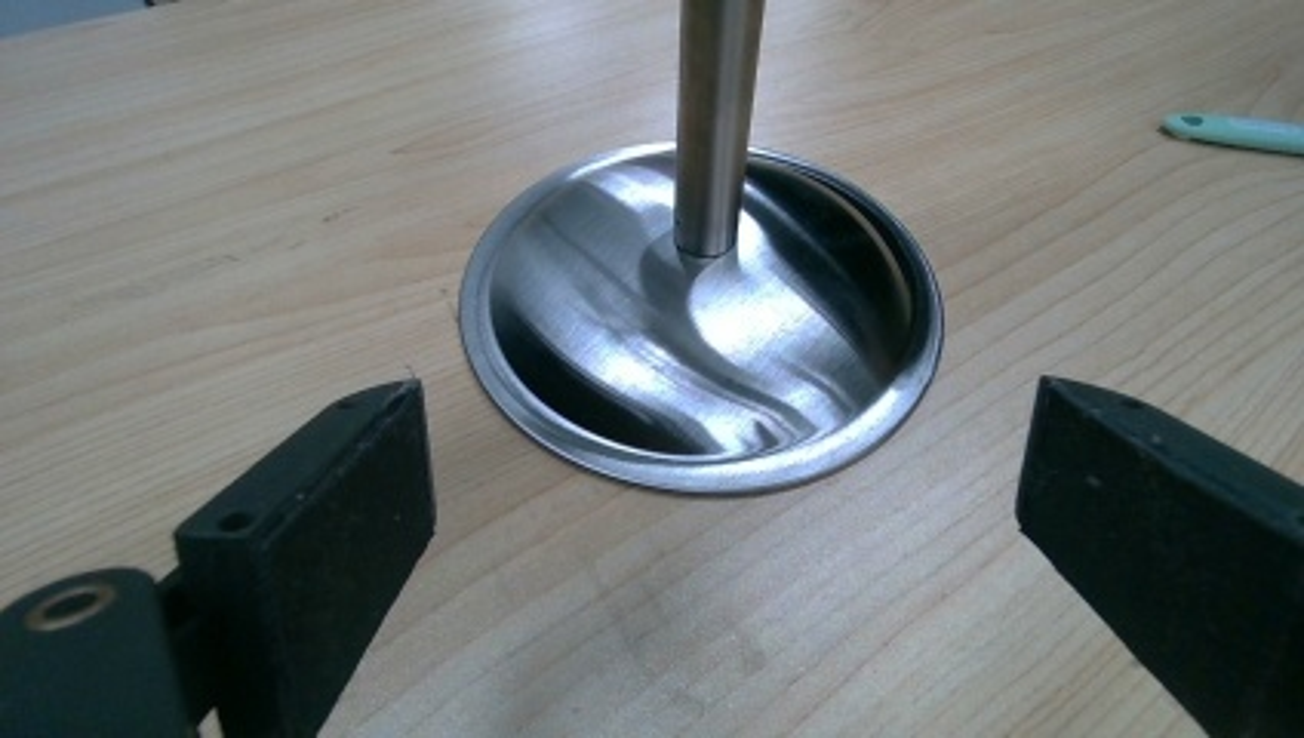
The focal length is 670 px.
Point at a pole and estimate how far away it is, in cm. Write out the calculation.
Pixel: (715, 127)
Edges: (677, 127), (747, 129)
Size in pixels = √((747 − 677)² + (129 − 127)²) = 70 px
True size ≈ 1.7 cm
Depth = focal length × true size / size in pixels = 670 × 1.7 / 70 = 16.3 cm
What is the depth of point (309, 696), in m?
0.067
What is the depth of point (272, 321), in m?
0.204
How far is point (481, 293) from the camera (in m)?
0.204
